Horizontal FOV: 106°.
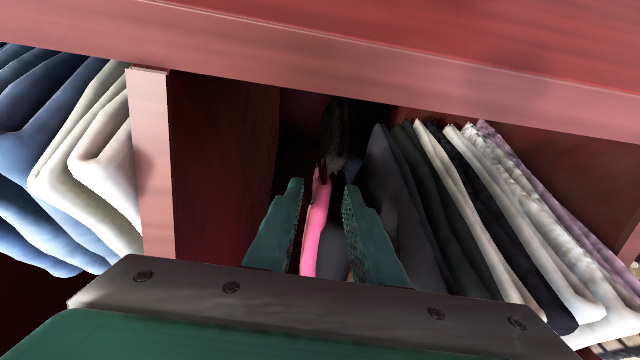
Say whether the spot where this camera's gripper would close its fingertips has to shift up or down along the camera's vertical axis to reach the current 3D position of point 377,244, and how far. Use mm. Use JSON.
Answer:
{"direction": "down", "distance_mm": 20}

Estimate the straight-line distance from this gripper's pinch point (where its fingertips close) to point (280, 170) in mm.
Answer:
911

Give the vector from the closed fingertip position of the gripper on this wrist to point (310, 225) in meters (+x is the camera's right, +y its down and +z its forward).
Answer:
(-0.011, 0.028, 0.006)

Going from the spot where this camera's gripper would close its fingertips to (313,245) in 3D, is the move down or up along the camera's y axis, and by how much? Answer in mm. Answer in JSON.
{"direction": "down", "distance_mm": 45}

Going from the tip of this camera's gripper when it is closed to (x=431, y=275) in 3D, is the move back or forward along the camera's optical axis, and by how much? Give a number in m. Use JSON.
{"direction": "back", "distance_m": 0.041}

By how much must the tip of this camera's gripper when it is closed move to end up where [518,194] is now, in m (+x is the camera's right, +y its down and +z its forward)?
(0.185, 0.002, 0.020)

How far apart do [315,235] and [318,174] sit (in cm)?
6.4

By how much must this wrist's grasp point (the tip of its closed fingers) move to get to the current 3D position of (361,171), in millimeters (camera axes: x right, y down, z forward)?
(57, -24, 139)

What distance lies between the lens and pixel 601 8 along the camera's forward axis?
0.166 metres

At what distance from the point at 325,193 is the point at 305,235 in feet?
0.292

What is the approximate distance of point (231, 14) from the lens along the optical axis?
0.098 m

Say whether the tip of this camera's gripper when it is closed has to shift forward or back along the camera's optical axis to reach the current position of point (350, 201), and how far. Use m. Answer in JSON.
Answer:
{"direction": "back", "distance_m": 0.038}

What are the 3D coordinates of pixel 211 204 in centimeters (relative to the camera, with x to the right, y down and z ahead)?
(-9.6, 2.2, 21.4)

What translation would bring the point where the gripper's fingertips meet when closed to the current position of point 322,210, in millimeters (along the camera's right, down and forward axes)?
(-1, 14, -4)

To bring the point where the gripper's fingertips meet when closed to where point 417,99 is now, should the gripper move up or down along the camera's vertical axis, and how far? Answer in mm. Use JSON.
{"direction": "up", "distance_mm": 56}

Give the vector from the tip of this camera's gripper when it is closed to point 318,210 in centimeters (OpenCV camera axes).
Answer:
(-0.4, 1.4, -0.3)

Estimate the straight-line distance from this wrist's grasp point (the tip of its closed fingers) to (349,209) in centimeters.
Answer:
4.7

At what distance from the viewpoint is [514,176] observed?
249 millimetres

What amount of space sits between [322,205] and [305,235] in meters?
0.081

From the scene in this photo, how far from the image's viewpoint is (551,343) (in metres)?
0.065
